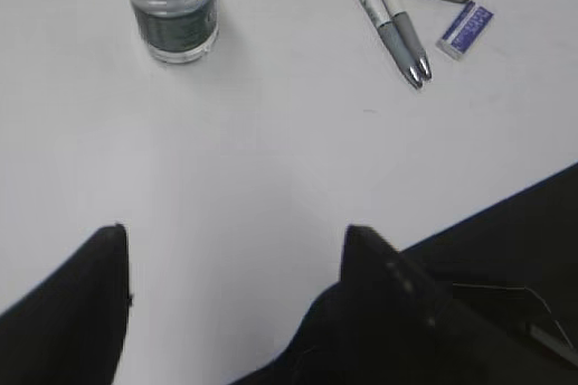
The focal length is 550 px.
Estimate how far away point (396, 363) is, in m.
0.086
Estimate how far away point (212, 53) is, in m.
0.414
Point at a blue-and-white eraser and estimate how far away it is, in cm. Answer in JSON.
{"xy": [472, 20], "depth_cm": 41.4}
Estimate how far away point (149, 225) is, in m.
0.375
